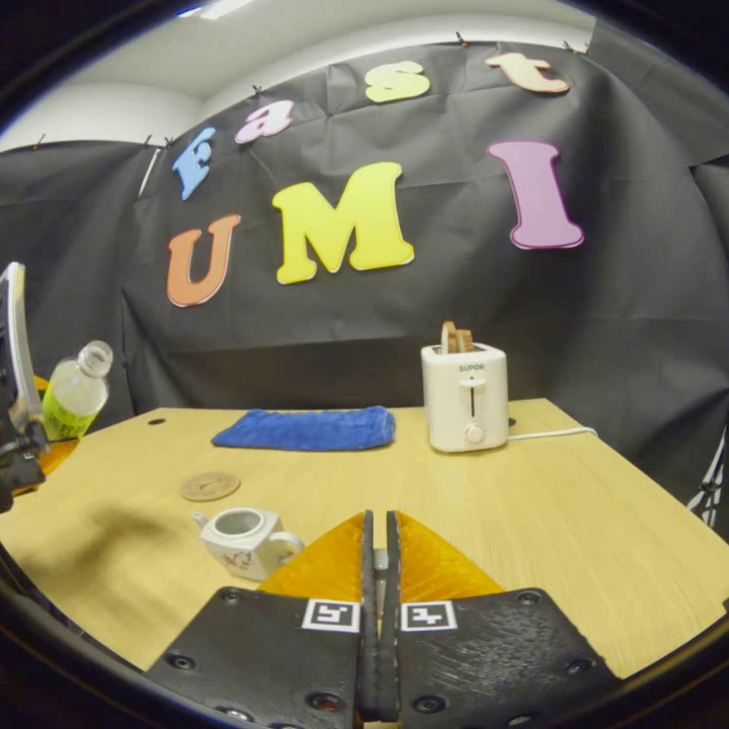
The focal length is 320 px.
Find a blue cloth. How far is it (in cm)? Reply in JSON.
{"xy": [335, 428], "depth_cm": 59.3}
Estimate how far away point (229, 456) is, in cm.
51.2
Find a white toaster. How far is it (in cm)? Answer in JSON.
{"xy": [466, 378], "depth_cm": 45.4}
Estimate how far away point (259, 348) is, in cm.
81.0
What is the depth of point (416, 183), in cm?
63.9
